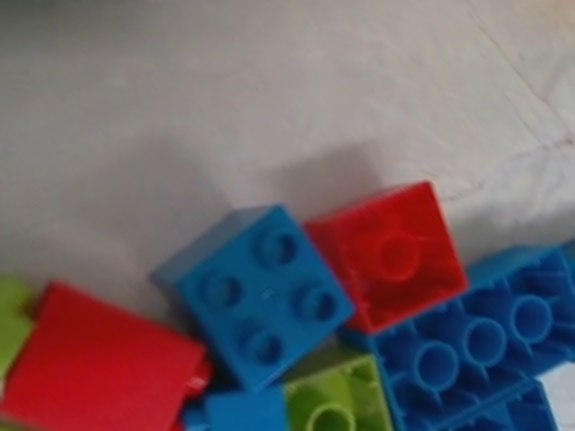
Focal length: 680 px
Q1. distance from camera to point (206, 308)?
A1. 14.8 cm.

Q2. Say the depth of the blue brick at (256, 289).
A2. 15.3 cm.

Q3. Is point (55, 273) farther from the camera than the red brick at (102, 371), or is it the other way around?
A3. Point (55, 273).

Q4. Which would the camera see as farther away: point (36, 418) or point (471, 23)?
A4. Point (471, 23).

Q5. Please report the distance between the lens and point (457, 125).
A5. 21.9 cm.

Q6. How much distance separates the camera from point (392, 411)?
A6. 18.2 cm.

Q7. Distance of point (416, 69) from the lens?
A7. 21.4 cm.

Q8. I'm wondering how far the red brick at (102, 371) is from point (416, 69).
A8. 13.1 cm.

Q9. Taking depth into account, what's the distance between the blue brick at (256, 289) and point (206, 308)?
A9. 1.2 cm.

